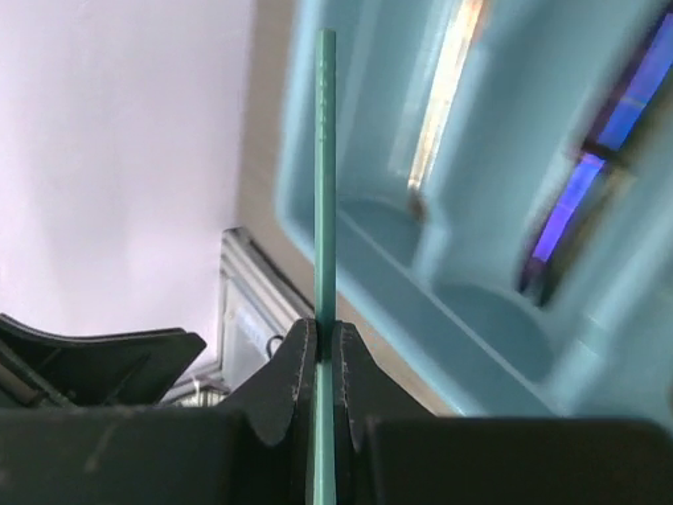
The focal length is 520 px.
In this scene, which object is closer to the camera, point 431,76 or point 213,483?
point 213,483

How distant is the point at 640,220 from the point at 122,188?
55.5 centimetres

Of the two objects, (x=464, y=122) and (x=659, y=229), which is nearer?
(x=659, y=229)

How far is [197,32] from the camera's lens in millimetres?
569

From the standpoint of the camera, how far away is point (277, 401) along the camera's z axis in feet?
0.270

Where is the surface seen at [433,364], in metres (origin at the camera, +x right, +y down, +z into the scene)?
(0.060, 0.070, 0.324)

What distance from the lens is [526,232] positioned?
34.5 cm

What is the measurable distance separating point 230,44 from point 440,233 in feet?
1.260

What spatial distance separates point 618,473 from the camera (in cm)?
3.1

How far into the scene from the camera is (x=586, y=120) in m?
0.294

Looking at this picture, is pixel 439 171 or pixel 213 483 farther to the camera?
pixel 439 171

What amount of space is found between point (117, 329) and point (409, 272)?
550 millimetres

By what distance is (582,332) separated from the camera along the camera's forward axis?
27.2 centimetres

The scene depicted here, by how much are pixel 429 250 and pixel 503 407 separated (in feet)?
0.382

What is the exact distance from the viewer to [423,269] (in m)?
0.369

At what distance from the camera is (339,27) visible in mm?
353

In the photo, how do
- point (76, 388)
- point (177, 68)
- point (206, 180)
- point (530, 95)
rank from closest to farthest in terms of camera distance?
point (76, 388) < point (530, 95) < point (177, 68) < point (206, 180)

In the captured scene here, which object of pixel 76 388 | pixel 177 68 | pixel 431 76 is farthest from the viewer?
pixel 177 68

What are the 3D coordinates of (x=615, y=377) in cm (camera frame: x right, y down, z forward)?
(16.7, 7.5, 30.6)

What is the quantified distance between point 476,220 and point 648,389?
0.149 meters

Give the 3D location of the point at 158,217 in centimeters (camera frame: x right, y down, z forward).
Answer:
(-23.7, -4.7, 68.7)

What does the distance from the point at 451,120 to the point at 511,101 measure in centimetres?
3.9

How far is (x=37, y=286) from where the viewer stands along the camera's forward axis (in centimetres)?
64.1
